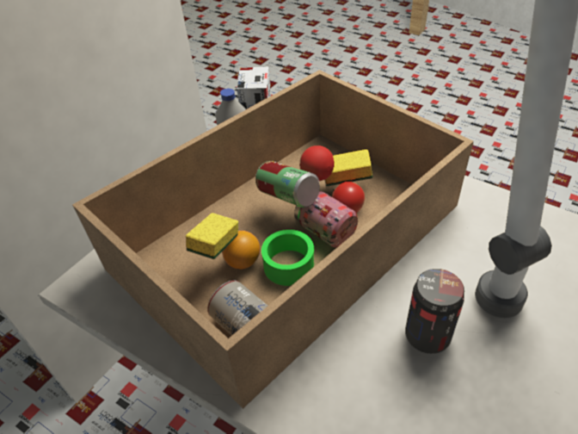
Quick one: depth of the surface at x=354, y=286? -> 850mm.
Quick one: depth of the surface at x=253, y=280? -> 935mm.
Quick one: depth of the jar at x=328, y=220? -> 935mm.
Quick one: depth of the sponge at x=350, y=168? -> 1013mm.
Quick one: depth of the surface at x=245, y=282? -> 934mm.
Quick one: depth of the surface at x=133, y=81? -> 1276mm.
